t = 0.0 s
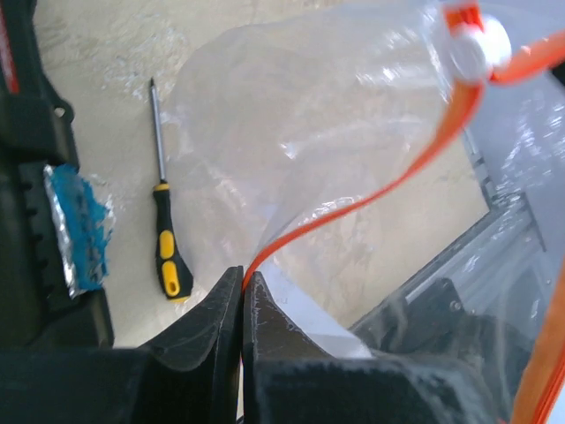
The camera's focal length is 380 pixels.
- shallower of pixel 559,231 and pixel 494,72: pixel 494,72
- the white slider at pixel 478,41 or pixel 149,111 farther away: pixel 149,111
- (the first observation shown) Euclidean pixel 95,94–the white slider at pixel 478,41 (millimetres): 308
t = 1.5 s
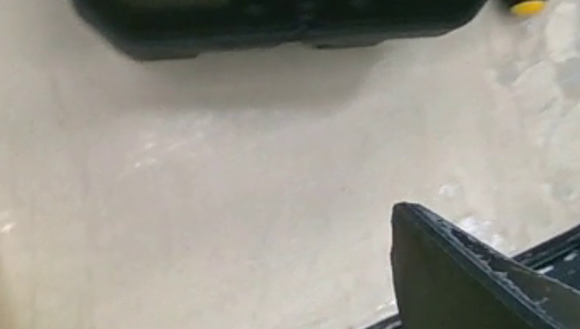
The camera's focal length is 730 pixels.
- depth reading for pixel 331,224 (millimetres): 443
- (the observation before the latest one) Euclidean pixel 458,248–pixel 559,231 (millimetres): 170
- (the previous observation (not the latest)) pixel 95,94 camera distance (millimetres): 321
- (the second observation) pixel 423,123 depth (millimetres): 462
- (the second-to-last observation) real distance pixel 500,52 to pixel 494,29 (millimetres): 6
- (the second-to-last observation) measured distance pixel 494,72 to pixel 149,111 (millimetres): 296
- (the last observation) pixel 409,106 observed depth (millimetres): 462
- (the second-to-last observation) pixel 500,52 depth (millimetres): 111
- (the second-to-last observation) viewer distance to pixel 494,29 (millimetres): 109
